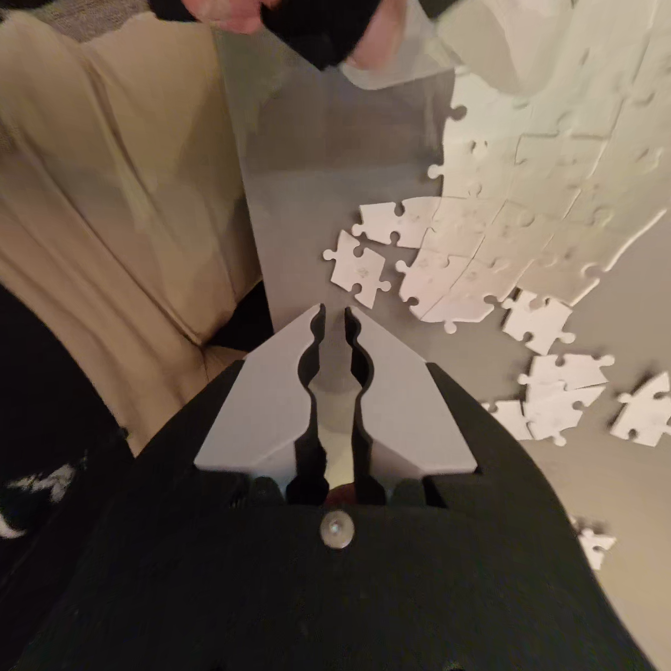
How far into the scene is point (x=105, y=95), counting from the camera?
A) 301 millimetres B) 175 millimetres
B) 175 millimetres
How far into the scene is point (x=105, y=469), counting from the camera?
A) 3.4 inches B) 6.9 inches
B) 6.9 inches
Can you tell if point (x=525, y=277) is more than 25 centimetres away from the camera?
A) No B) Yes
A) No
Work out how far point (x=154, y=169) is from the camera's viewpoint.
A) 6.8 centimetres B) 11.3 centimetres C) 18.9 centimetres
C) 18.9 centimetres
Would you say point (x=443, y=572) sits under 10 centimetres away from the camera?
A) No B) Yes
B) Yes
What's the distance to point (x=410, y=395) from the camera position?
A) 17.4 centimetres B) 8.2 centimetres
B) 8.2 centimetres
